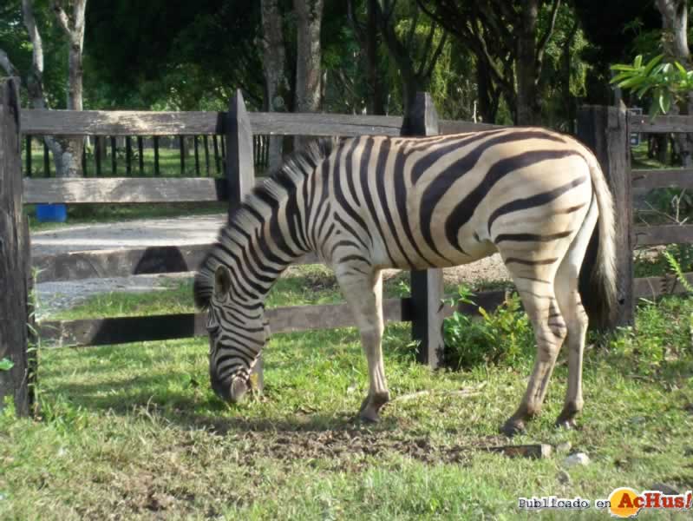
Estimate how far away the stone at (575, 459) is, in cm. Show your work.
Opposite edges: (564, 460), (590, 461)
Actual size ≈ 14.1 cm
Size in pixels = √((590 − 564)² + (461 − 460)²) = 26 px
Focal length ≈ 850 px
Depth = focal length × actual size / size in pixels = 850 × 14.1 / 26 = 461.0 cm
